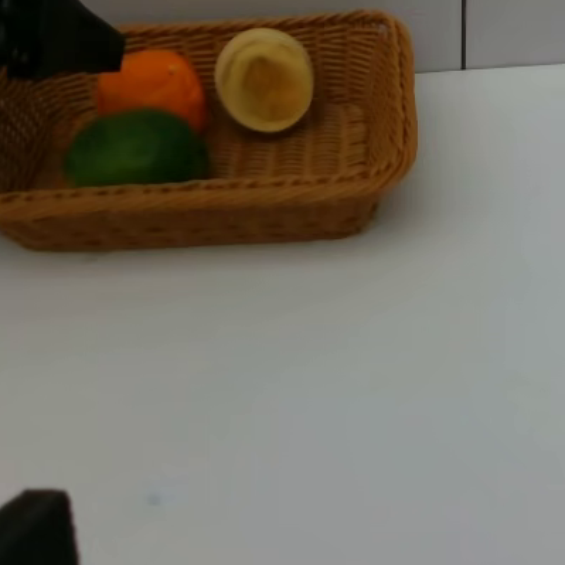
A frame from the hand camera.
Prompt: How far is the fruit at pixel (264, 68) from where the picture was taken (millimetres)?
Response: About 557 millimetres.

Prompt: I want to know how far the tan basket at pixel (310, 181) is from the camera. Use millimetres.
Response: About 479 millimetres.

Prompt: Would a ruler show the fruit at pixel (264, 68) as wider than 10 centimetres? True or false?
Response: False.

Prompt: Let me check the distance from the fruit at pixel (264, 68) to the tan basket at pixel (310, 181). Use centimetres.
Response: About 12.1 centimetres.

